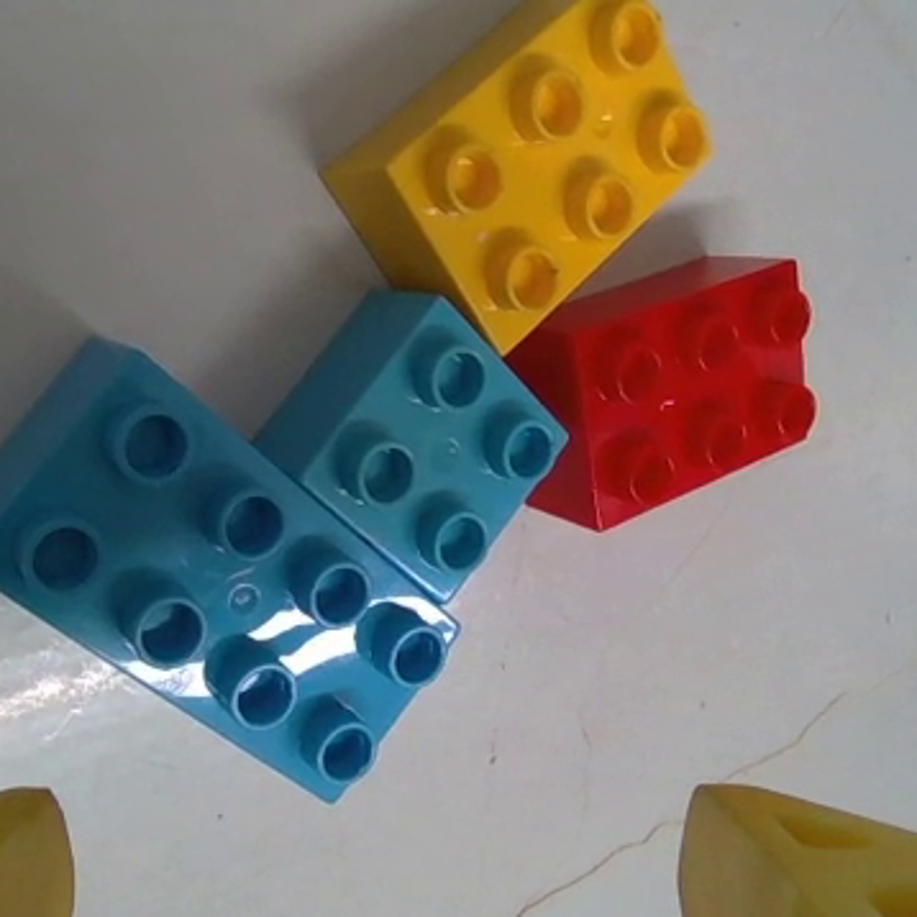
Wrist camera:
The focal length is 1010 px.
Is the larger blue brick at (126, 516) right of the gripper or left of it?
left

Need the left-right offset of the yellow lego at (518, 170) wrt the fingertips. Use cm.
2.0 right

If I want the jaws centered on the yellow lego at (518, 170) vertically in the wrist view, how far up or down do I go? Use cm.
4.9 up

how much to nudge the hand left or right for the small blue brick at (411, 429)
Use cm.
0.5 right

